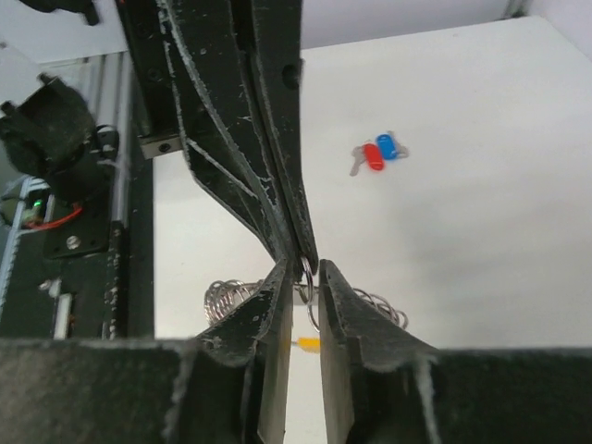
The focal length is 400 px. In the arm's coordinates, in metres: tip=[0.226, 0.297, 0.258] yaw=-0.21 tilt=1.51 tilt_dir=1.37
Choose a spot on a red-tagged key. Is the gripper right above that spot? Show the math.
Red-tagged key: at (373, 153)
Where the gripper would land: (322, 403)
Gap right in the picture ~ 0.074 m
Gap up in the picture ~ 0.305 m
Picture right, in the arm's axes = (cos(yaw), sin(yaw)) = (cos(-0.21), sin(-0.21)) = (0.978, -0.208)
Picture up, in the arm's axes = (-sin(yaw), cos(yaw)) = (0.208, 0.978)
Move = gap right * picture right + gap up * picture up = 0.074 * (0.978, -0.208) + 0.305 * (0.208, 0.978) = (0.136, 0.283) m
Goal = tip + move = (0.226, 0.297) + (0.136, 0.283) = (0.362, 0.580) m
Length of the move = sqrt(0.136**2 + 0.283**2) = 0.314 m
Lined up (within 0.02 m)? 0.314 >= 0.02, so no
